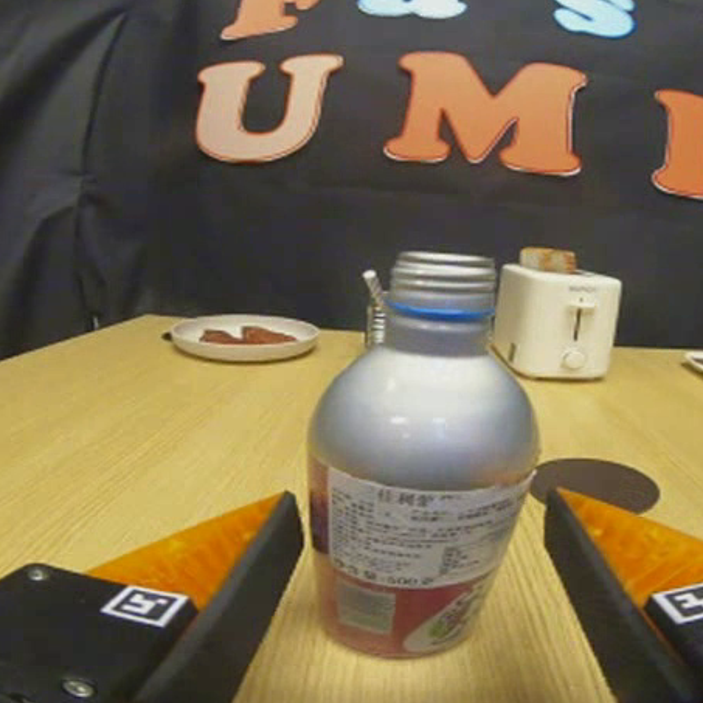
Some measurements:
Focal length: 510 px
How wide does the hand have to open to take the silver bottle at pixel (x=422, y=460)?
approximately 7cm
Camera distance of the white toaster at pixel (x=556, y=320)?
approximately 59cm
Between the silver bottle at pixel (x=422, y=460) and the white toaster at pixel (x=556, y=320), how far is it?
approximately 49cm
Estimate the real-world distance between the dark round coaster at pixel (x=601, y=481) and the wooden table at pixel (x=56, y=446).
approximately 41cm
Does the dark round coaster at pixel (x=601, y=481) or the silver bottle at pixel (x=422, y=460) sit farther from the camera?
the dark round coaster
